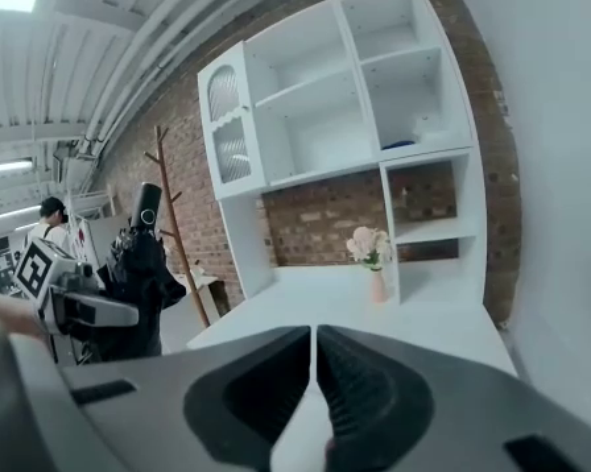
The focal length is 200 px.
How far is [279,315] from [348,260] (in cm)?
45.6

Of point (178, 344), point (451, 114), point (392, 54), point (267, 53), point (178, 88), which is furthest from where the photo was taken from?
point (178, 88)

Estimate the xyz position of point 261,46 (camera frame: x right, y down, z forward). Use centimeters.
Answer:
(-16.3, -82.1, 66.7)

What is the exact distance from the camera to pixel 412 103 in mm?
624

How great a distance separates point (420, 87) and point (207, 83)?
3.037ft

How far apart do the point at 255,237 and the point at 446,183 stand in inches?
38.03

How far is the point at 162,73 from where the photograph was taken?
4.318 feet

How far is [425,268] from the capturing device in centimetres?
76.2

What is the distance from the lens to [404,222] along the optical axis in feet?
2.741

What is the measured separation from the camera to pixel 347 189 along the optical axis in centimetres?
92.0

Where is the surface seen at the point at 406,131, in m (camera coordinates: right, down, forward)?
(0.439, -0.419, 0.666)

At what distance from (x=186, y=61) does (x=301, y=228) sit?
5.501 feet

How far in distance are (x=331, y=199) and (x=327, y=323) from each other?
1.907ft

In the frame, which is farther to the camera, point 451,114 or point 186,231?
point 186,231

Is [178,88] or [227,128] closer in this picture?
[227,128]

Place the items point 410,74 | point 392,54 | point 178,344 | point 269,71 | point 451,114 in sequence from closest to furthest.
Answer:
point 392,54 < point 451,114 < point 410,74 < point 269,71 < point 178,344

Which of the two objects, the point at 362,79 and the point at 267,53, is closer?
the point at 362,79

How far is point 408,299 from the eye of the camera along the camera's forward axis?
25.85 inches

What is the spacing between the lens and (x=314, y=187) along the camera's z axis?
0.994 metres

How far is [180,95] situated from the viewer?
1312mm

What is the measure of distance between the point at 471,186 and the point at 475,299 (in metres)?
0.381

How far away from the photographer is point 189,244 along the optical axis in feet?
5.400

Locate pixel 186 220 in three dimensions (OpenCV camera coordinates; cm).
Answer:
(-91.7, -12.3, 158.2)
